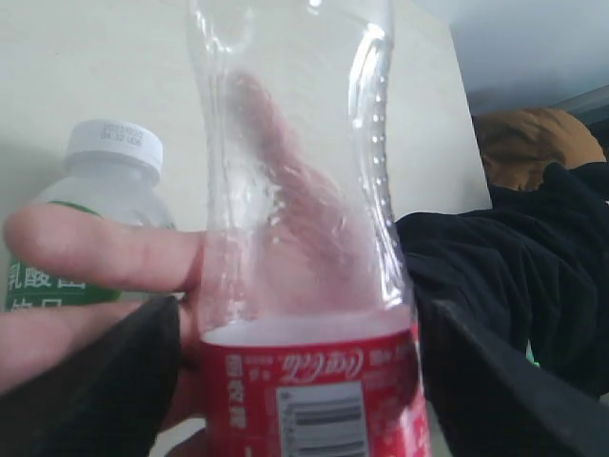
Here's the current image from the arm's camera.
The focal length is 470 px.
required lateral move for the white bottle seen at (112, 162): Left.
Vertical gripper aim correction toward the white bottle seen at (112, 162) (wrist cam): Up.
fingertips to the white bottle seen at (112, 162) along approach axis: 92 mm.
